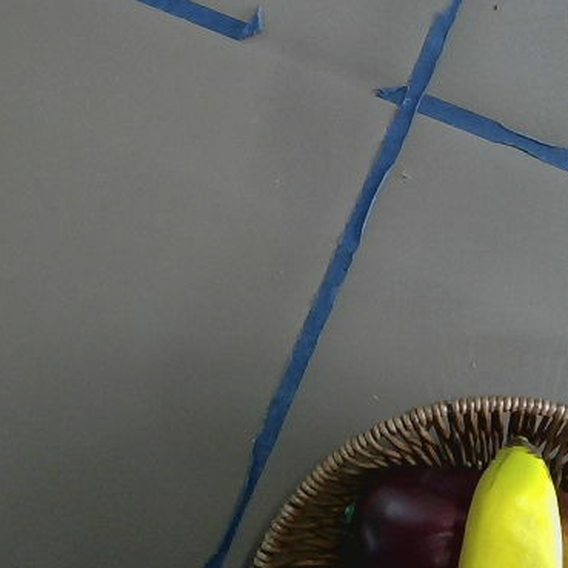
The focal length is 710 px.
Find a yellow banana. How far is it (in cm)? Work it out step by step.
Position in the image: (511, 557)
Endpoints: (467, 524), (559, 524)
Apparent size = 559 - 467 = 92 px
Actual size ~ 3.4 cm
Depth = focal length * actual size / apparent size = 710 * 3.4 / 92 = 26.2 cm
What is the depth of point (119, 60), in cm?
37.1
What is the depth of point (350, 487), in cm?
32.1
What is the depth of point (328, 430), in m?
0.356
